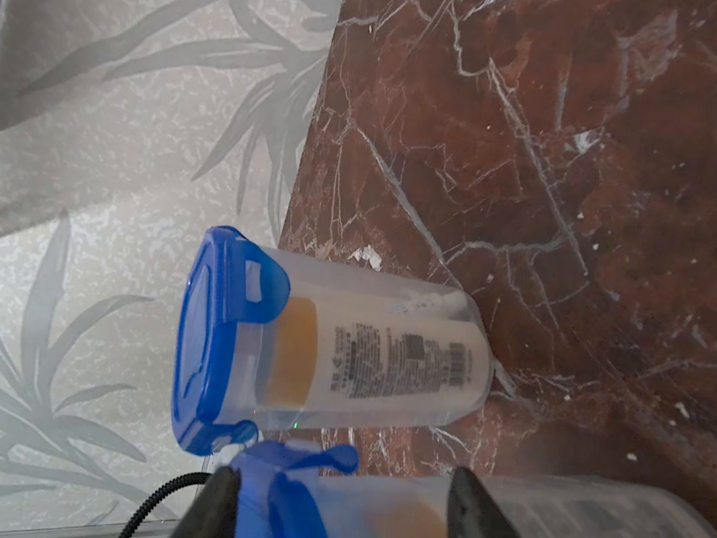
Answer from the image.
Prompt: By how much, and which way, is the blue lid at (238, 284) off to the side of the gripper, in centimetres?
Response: left by 3.8 cm

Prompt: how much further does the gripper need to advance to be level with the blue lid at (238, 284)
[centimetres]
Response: about 8.1 cm

